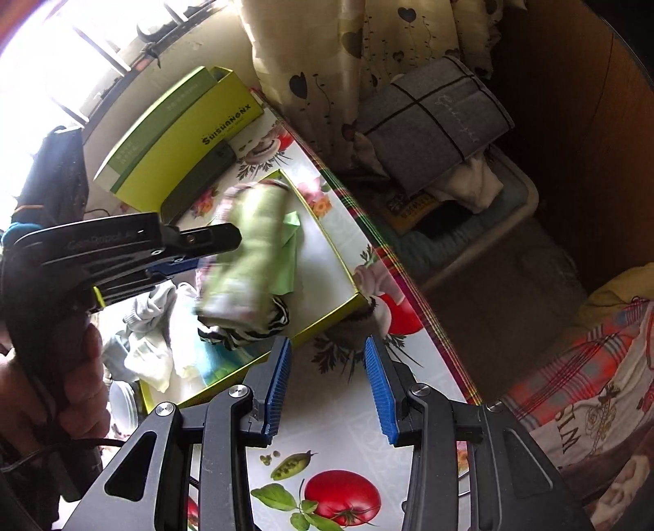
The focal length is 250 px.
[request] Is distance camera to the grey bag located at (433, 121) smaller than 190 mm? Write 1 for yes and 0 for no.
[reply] 0
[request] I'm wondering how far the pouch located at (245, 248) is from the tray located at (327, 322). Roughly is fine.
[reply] Approx. 79 mm.
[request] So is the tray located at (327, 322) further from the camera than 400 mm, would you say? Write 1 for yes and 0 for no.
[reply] 0
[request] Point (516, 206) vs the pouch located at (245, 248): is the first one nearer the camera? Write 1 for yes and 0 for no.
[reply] 0
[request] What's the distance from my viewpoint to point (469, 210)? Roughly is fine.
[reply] Approx. 472 mm.
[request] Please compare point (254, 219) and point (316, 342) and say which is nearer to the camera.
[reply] Point (254, 219).
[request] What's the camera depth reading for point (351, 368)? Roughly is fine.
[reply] Approx. 188 mm.
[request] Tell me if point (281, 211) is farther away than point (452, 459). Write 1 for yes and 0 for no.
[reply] 1
